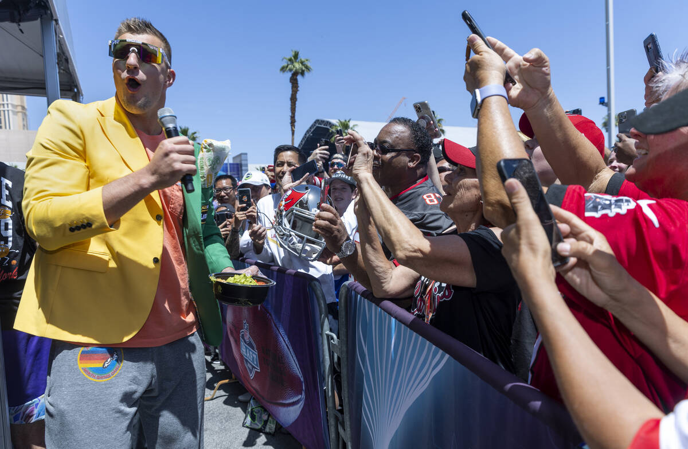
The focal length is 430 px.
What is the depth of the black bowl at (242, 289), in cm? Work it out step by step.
Edges: (210, 275), (274, 284)
Actual size ≈ 32.0 cm
Size in the image = √((274 - 210)² + (284 - 275)²) = 65 px
Depth = focal length · actual size / size in the image = 430 · 32.0 / 65 = 211.7 cm
